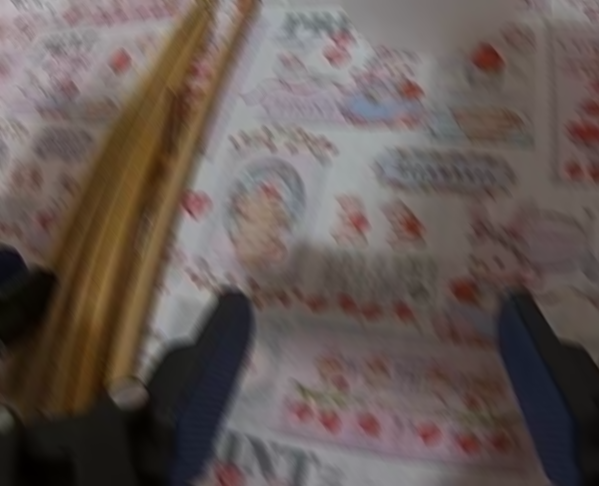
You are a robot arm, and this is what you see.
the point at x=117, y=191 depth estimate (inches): 7.1
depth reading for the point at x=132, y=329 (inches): 6.2
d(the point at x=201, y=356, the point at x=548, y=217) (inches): 4.1
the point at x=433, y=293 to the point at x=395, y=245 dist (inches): 0.7
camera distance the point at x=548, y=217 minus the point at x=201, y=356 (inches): 1.5
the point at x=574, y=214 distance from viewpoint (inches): 5.1
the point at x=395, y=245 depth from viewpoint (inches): 5.7
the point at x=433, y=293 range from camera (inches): 5.4
